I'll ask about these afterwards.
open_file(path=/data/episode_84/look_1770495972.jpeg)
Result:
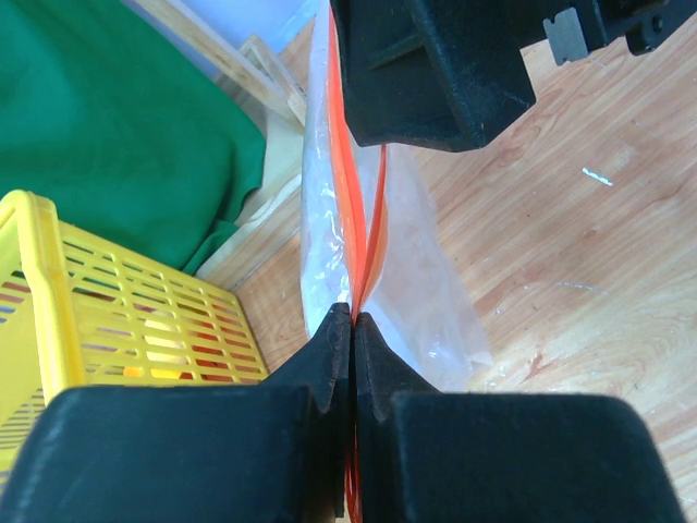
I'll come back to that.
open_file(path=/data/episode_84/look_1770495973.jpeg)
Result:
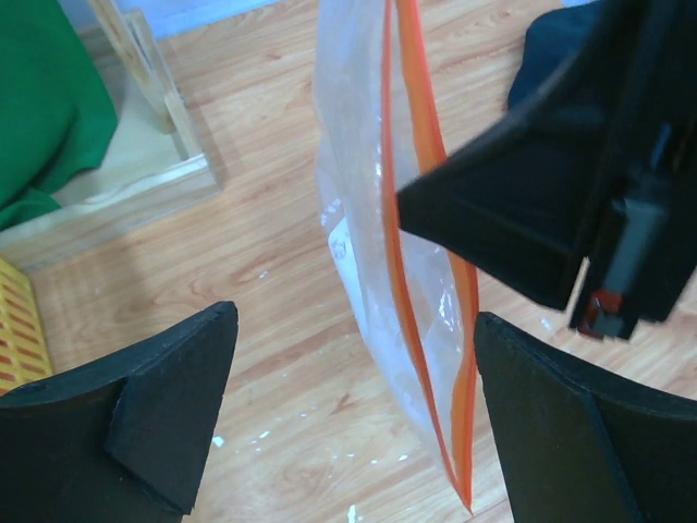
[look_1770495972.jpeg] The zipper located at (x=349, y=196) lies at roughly 15.2 cm from the camera.
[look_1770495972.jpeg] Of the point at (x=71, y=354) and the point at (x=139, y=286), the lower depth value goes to the point at (x=71, y=354).
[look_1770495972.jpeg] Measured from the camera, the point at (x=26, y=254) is 27.7 cm away.
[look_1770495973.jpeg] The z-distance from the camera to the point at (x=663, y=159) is 9.8 cm.
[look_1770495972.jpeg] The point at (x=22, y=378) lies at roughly 45.2 cm from the camera.
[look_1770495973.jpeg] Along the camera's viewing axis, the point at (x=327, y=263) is 43.9 cm out.
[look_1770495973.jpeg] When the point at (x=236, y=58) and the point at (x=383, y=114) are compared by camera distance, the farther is the point at (x=236, y=58).
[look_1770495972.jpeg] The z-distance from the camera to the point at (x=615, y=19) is 7.4 cm.
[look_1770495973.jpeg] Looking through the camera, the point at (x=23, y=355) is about 34.5 cm away.
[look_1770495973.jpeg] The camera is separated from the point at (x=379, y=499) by 36.4 cm.
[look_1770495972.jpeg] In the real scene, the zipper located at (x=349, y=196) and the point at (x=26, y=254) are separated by 24.8 cm, point to point.
